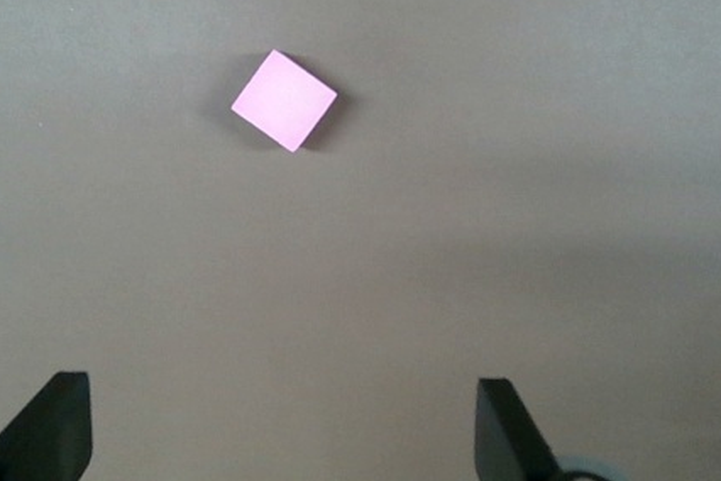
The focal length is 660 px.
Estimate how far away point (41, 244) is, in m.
0.613
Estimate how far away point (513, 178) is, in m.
0.598
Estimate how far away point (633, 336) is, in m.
0.616
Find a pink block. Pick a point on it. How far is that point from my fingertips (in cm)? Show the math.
Where the fingertips would meet: at (283, 413), depth ≈ 16.4 cm
Pink block: at (283, 102), depth ≈ 53.1 cm
Forward = object depth - fingertip depth = 53.1 - 16.4 = 36.7 cm
Right of the fingertips ≈ -2.3 cm
Down from the fingertips ≈ -11.3 cm
Total distance = √(forward² + right² + down²) = √(36.7² + (-2.3)² + (-11.3)²) = 38.5 cm
